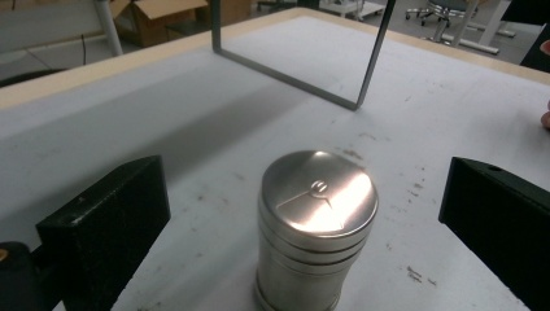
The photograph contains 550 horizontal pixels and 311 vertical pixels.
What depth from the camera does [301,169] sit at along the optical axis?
10.2cm

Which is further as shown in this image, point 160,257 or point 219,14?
point 219,14

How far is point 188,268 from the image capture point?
153 millimetres

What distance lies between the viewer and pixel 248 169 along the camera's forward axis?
0.213 m

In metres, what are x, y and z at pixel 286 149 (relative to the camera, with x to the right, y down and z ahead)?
(0.009, -0.005, 0.233)

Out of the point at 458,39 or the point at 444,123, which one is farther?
the point at 458,39

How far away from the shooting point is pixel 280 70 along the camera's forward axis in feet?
1.133

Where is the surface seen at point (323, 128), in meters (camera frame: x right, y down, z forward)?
(0.044, -0.025, 0.259)

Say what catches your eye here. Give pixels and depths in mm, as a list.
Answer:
- canister (315, 227): 84 mm

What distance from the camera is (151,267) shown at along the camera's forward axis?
152 millimetres

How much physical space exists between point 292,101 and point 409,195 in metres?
0.145

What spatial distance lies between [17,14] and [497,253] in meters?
1.712

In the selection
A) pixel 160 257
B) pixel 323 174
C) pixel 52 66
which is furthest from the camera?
pixel 52 66

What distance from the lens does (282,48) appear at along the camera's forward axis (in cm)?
40.0

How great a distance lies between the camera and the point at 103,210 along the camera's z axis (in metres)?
0.061

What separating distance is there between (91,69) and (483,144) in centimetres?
41.4

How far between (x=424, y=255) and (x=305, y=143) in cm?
12.0

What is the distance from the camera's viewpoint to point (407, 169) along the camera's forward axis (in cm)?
22.5
